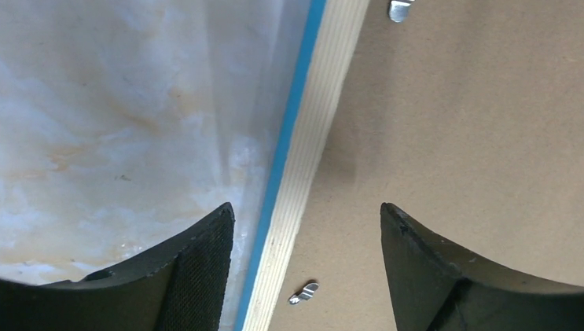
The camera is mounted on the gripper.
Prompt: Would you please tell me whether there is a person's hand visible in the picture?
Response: No, there isn't.

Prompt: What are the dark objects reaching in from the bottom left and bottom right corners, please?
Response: Black gripper fingers

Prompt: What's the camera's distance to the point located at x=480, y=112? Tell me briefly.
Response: About 6.4 in.

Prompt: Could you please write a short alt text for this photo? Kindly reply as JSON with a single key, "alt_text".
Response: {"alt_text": "Close-up from a gripper camera of a pale wooden strip with a blue edge, between a glossy whitish surface and a plain brown one, with black gripper fingers at the bottom."}

